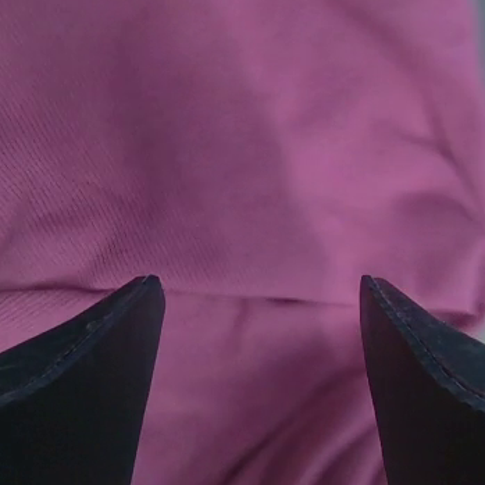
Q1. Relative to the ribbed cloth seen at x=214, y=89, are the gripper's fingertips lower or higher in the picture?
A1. lower

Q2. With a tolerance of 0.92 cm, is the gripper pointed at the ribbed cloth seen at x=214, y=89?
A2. no

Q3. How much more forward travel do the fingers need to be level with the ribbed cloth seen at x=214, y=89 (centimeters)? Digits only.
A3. 6.7

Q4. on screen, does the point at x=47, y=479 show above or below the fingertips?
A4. below

